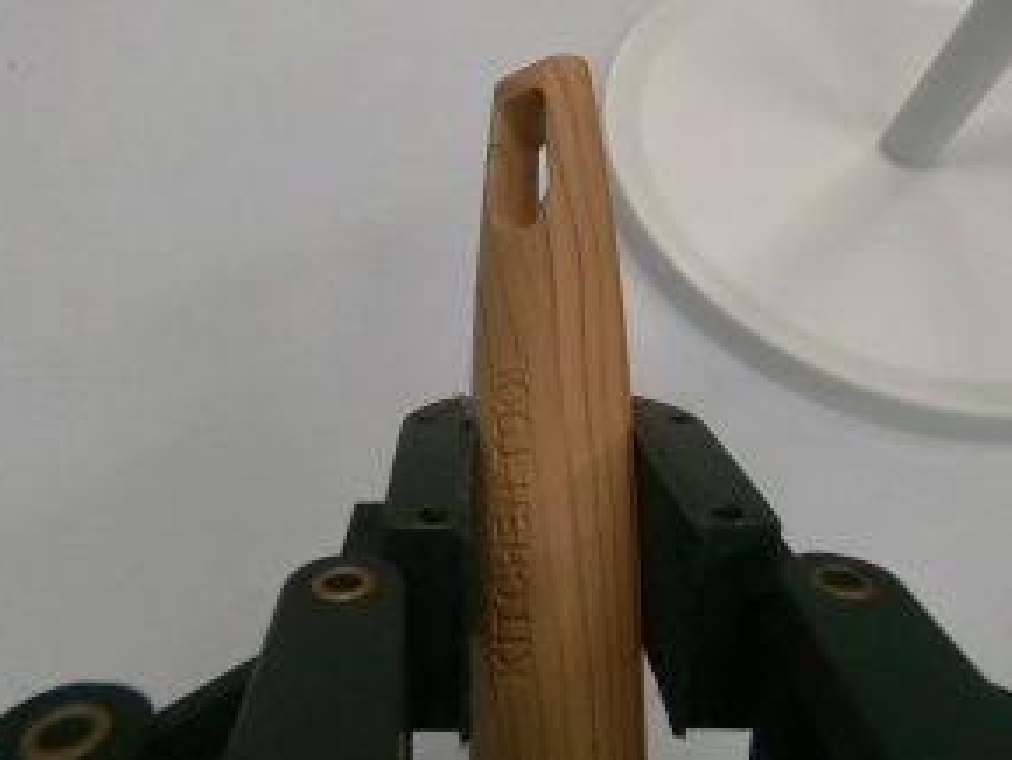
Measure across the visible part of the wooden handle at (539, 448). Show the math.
Actual size ≈ 1.8 cm
Edges: (481, 450), (628, 447)
Size in the image = √((628 - 481)² + (450 - 447)²) = 147 px
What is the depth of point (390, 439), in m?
0.200
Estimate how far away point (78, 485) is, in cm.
18.9
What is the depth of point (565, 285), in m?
0.091
